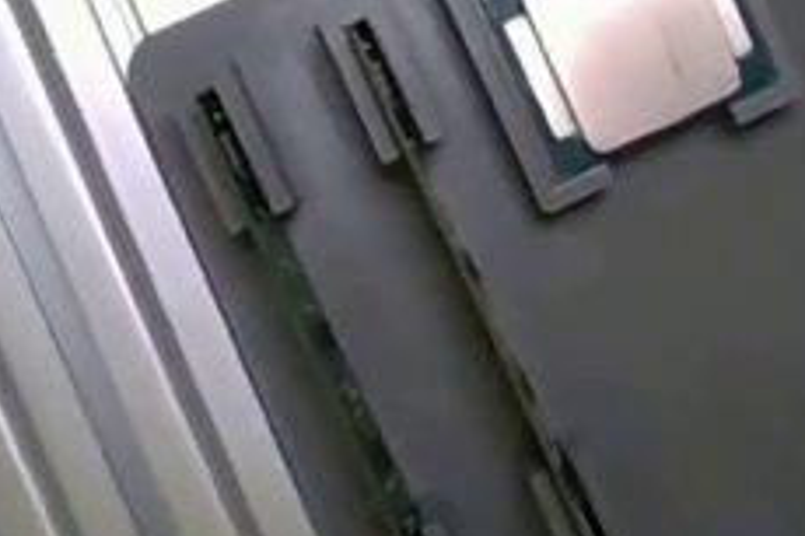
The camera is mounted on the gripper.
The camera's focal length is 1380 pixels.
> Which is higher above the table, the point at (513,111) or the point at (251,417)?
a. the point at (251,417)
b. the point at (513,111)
b
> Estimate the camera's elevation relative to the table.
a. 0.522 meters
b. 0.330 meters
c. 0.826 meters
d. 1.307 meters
b
